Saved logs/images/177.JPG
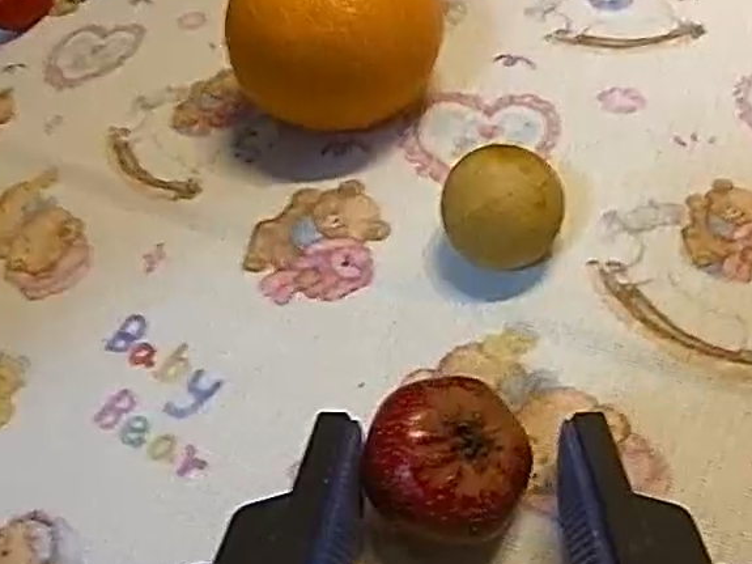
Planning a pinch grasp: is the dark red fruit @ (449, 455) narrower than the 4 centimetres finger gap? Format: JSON {"value": true}
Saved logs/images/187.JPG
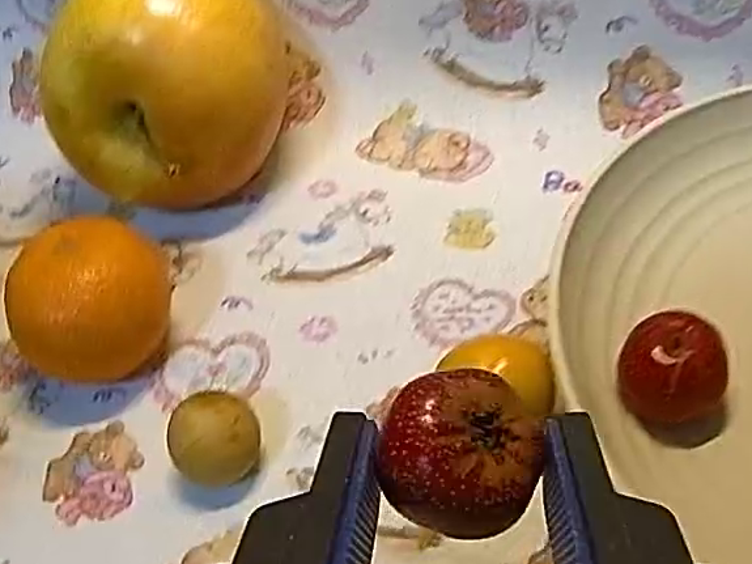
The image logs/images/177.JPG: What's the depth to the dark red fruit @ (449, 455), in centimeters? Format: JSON {"value_cm": 11.2}
